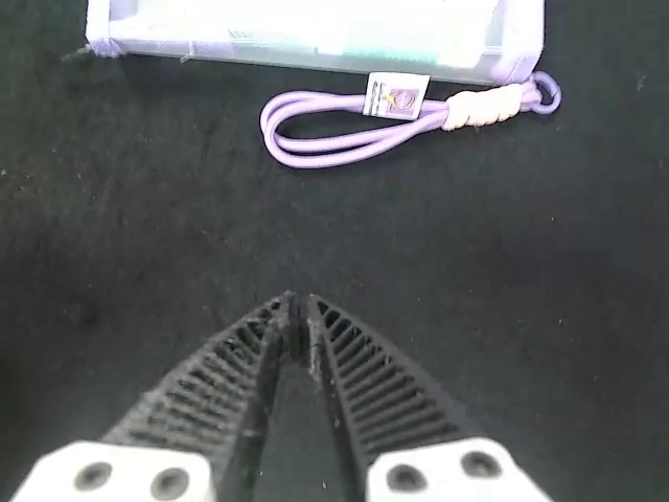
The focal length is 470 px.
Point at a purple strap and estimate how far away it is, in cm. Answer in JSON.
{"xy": [368, 143], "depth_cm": 24.9}
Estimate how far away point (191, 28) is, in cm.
23.8
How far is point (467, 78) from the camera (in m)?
0.256
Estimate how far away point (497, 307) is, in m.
0.255
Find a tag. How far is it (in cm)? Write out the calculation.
Position in the image: (395, 94)
Edges: (367, 92), (424, 98)
Size in the image = √((424 - 367)² + (98 - 92)²) = 57 px
Physical size ≈ 2.9 cm
Depth = focal length · physical size / size in the image = 470 · 2.9 / 57 = 23.9 cm
